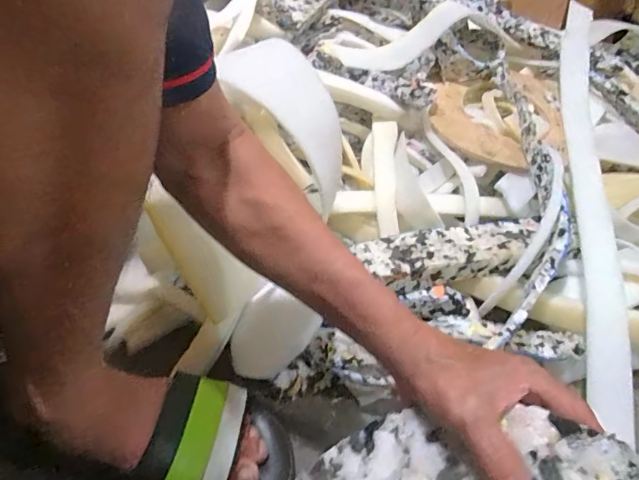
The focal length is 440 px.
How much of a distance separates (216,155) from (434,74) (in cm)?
58.0

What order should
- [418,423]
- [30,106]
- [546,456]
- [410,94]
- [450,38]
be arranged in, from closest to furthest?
[30,106] → [546,456] → [418,423] → [410,94] → [450,38]

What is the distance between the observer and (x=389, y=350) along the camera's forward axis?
11.99 inches

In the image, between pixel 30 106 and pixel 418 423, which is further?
pixel 418 423

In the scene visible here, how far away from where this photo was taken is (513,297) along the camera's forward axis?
1.769 ft

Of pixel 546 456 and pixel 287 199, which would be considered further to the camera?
pixel 287 199

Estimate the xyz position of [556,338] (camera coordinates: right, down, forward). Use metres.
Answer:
(0.281, 0.115, 0.503)

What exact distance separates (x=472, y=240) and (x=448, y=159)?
15.5 cm

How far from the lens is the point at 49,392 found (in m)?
0.341

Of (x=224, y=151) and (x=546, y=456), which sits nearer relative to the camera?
(x=546, y=456)

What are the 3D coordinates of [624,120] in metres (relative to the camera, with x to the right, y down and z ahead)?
(0.574, -0.225, 0.756)

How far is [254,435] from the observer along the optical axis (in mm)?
429

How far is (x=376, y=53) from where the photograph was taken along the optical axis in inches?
30.59

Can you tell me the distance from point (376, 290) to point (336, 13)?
2.260 ft

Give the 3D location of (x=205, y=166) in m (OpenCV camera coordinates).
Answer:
(-0.086, -0.057, 0.340)

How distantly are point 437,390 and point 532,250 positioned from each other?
1.177 ft

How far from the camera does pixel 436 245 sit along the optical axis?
0.543 m

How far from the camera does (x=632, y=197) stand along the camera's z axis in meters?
0.661

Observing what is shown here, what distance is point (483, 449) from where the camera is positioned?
249 mm

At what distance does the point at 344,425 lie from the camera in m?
0.470

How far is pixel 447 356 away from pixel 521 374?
0.158 feet

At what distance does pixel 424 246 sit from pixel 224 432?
298 millimetres

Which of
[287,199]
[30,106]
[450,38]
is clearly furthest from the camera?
[450,38]
